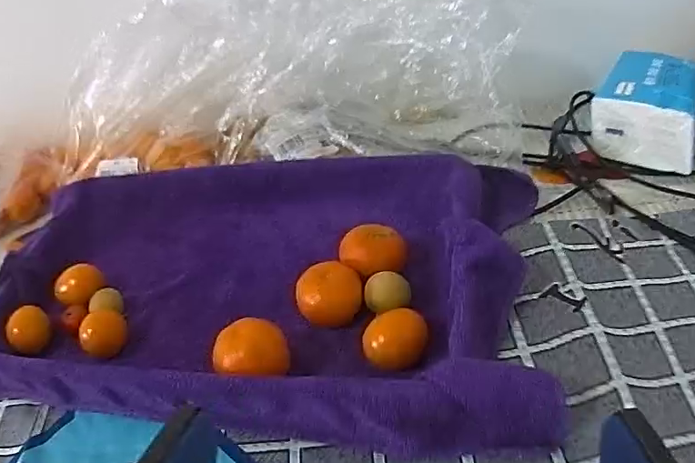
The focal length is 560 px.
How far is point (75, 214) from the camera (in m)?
0.41
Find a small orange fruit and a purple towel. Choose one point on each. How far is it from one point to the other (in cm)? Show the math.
Small orange fruit: pixel (253, 344), depth ≈ 27.9 cm
Purple towel: pixel (203, 249), depth ≈ 39.5 cm
Offset across the image ≈ 8.8 cm
Depth offset = 39.5 - 27.9 = 11.6 cm
Distance = sqrt(offset across the image^2 + depth offset^2) = sqrt(8.8^2 + 11.6^2) = 14.6 cm
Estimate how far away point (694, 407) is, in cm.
25.7
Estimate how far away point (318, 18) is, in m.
0.46
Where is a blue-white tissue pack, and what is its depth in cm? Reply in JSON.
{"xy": [648, 102], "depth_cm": 40.8}
